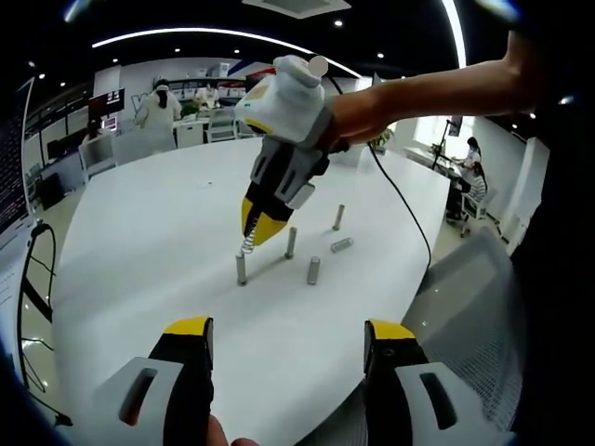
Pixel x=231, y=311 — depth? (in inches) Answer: 9.4 in
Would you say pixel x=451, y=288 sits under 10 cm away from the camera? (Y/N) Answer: N
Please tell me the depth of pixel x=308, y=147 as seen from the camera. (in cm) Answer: 17.4 cm
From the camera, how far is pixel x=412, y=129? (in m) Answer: 4.087 m
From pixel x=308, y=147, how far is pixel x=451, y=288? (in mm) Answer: 343 mm
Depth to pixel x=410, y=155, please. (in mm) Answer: 2781 mm
